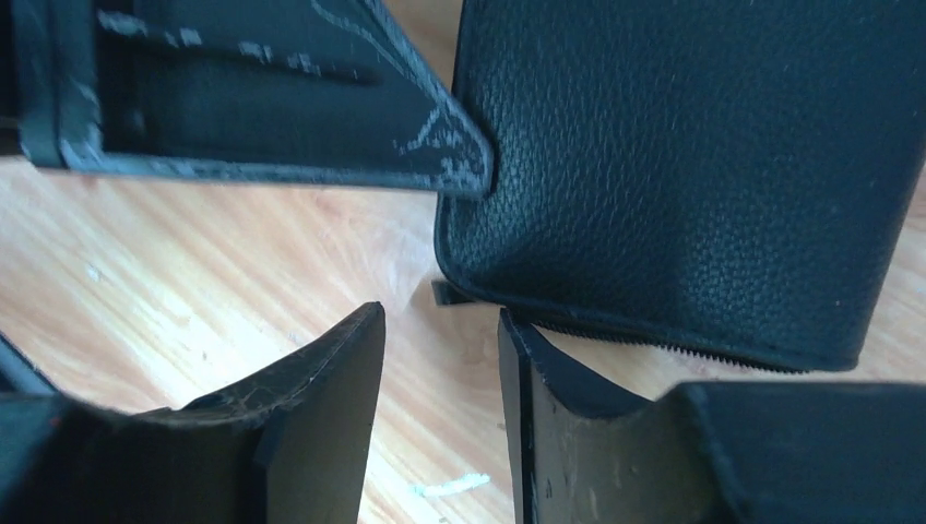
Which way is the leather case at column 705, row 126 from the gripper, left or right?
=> Right.
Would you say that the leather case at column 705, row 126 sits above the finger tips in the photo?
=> Yes.
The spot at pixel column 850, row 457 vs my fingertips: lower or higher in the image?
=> Lower.
